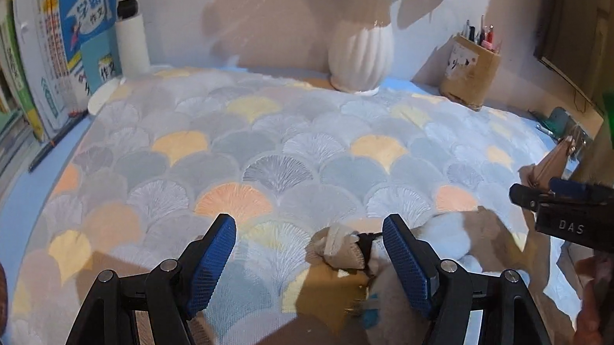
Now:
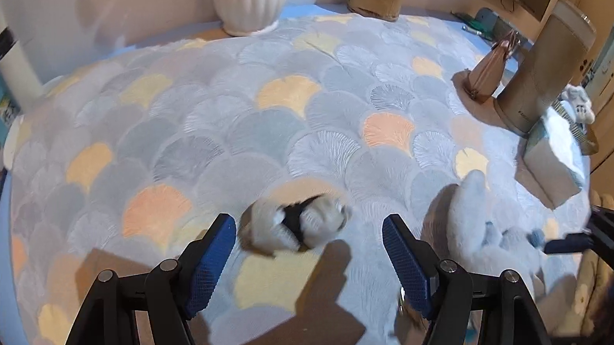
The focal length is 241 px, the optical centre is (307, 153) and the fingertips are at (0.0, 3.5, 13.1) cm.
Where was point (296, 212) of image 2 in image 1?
[369, 238]
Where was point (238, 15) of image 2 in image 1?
[348, 72]
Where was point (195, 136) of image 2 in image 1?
[291, 158]
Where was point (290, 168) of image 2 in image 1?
[368, 209]
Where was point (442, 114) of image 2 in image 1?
[504, 199]
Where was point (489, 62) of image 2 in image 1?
[553, 156]
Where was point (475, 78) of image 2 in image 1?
[539, 171]
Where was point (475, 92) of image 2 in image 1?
[537, 184]
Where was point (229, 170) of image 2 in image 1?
[315, 194]
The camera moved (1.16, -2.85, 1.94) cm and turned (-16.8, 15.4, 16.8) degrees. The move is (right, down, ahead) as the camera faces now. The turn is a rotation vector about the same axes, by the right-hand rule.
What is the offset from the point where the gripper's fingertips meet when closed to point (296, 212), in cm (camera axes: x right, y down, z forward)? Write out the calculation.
In image 1: (369, 238)
Lens distortion: small
Without the rotation = (369, 238) rotated by (16.8, -15.4, -16.8) degrees = (312, 153)
Disparity in y = 153 - 212 = -59 px
Pixels from centre = 153 - 153 = 0 px
Depth = (focal length * move down - pixels from centre * move ahead) / disparity = (241 * (-2.85) - 0 * 1.94) / (-59) = (-686.85 - 0) / (-59) = -686.85 / (-59) = 11.6 cm
Right of the camera = (x - centre x) * depth / focal length = (296 - 307) * 11.6 / 241 = -0.5 cm
Down from the camera = (y - centre y) * depth / focal length = (212 - 153) * 11.6 / 241 = 2.8 cm
From the fingertips = (right, down, depth) - fingertips = (-0.5, 2.8, 11.6) - (0.0, 3.5, 13.1) = (-0.5, -0.7, -1.5) cm
Between the fingers? yes
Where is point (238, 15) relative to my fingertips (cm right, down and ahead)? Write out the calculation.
In image 1: (348, 72)
Lens distortion: too large to triangulate
Depth by eye ~ 22.8 cm
Right of the camera ~ -7.6 cm
Down from the camera ~ -15.4 cm
From the fingertips = (right, down, depth) - fingertips = (-7.6, -15.4, 22.8) - (0.0, 3.5, 13.1) = (-7.6, -18.9, 9.7) cm
Between the fingers? no
